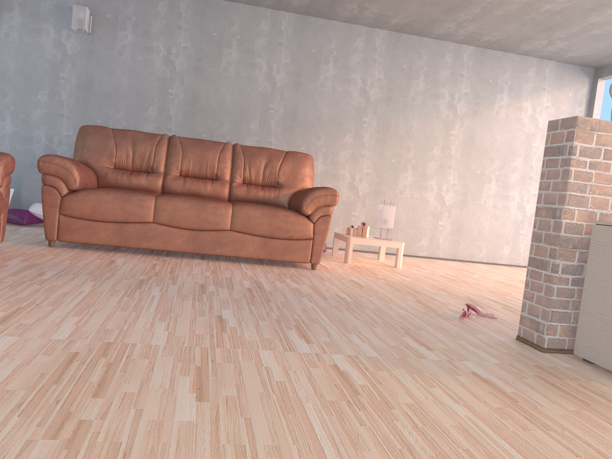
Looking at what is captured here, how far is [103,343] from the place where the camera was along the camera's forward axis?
1.80m

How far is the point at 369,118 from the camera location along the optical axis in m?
5.89

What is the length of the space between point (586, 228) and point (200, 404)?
6.13 ft

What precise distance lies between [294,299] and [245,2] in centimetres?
378

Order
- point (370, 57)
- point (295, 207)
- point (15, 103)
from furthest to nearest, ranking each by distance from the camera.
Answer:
point (370, 57) > point (15, 103) > point (295, 207)

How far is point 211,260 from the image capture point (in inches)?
157

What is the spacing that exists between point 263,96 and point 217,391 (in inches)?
179

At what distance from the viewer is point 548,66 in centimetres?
624

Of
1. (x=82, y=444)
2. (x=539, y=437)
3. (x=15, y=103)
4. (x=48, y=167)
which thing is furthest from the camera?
(x=15, y=103)

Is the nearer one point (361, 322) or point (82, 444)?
point (82, 444)

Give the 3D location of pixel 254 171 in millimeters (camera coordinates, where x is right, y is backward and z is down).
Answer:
(-455, -4665, -508)

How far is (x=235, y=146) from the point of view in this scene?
15.6 ft

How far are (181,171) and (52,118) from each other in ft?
5.70

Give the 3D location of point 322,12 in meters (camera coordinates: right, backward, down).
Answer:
(0.17, -5.49, -2.25)

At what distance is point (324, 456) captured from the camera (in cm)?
120

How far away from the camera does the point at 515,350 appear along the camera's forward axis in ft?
7.72

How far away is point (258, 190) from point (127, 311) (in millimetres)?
2454

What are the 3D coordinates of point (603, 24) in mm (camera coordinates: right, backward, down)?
(2782, -4959, -1915)

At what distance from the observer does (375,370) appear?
1.85 meters

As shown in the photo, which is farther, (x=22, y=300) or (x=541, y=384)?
(x=22, y=300)

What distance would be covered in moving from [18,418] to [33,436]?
0.10 metres

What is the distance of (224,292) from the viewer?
288 cm
